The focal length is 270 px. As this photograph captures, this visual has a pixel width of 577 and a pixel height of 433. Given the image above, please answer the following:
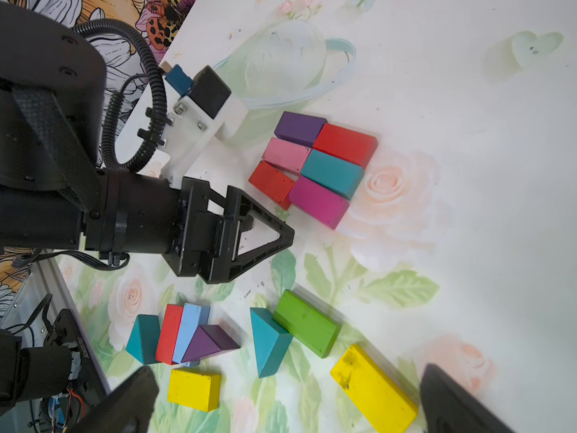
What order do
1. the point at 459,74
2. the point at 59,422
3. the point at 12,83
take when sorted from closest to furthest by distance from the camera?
the point at 12,83 → the point at 459,74 → the point at 59,422

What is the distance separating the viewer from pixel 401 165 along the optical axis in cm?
25.5

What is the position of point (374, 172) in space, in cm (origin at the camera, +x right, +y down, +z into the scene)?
(8.5, -4.0, 26.6)

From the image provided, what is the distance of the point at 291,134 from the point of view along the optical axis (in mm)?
314

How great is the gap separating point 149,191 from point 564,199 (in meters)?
0.299

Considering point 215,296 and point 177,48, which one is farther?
point 177,48

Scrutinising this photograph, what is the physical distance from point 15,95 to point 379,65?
0.305 meters

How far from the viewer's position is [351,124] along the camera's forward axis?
295mm

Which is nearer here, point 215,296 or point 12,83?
point 12,83

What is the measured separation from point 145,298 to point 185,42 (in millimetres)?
450

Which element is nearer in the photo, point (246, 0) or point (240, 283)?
point (240, 283)

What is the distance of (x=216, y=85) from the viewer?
0.223m

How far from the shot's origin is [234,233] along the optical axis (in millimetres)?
203

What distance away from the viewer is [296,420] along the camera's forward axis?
233mm

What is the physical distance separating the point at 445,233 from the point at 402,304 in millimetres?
65

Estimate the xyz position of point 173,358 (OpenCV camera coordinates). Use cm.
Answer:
(-12.9, 14.9, 29.8)

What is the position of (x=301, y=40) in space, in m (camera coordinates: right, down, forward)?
(0.017, -0.223, 0.372)

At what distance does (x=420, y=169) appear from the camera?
24.6cm

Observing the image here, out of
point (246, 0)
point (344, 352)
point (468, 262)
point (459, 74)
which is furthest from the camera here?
point (246, 0)

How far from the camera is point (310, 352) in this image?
0.244 meters

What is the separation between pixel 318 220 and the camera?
0.272 m

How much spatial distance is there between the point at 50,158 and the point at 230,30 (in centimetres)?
42.0

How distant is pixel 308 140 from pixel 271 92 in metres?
0.115
